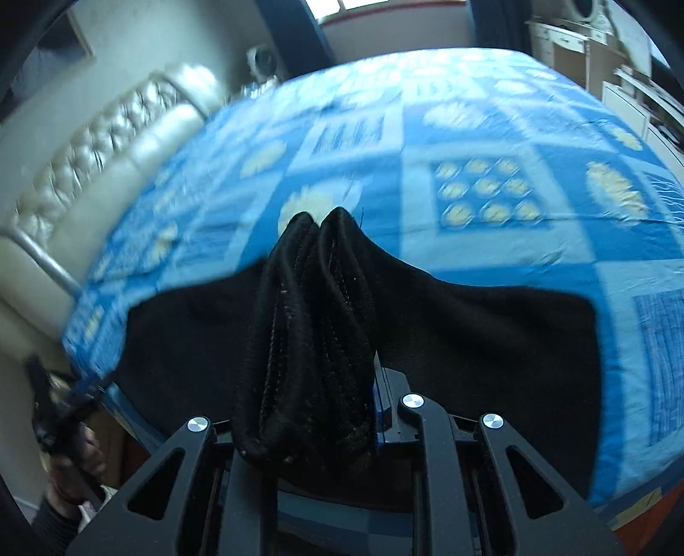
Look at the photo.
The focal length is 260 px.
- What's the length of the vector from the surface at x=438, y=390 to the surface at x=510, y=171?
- Between the surface at x=438, y=390 and the surface at x=510, y=171, the distance is 27.6 centimeters.
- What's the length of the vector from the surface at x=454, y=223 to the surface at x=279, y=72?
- Between the surface at x=454, y=223 and the surface at x=279, y=72, the distance is 296.4 centimeters.
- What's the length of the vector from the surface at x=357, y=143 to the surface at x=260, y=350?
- Between the surface at x=357, y=143 and the surface at x=260, y=350, the distance is 41.7 centimeters.
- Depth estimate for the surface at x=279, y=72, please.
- The distance from the camera to the surface at x=279, y=72 is 202.9 centimeters.
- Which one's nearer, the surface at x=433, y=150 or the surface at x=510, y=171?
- Comparing the surface at x=433, y=150 and the surface at x=510, y=171, the smaller distance from the camera belongs to the surface at x=510, y=171.
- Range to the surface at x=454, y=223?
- The surface at x=454, y=223 lies at roughly 24.3 centimeters from the camera.
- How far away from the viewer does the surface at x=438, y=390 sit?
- Relative to the camera, the surface at x=438, y=390 sits at a depth of 16.1 centimeters.
